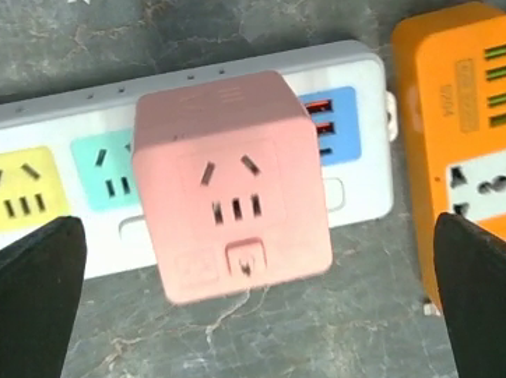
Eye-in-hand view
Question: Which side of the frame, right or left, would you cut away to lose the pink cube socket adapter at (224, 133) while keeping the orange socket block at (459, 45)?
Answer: left

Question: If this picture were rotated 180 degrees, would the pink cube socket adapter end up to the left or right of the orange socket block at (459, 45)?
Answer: right

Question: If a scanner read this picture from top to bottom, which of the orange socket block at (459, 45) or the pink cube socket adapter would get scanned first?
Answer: the orange socket block

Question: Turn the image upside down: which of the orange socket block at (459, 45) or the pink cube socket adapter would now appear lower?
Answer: the orange socket block

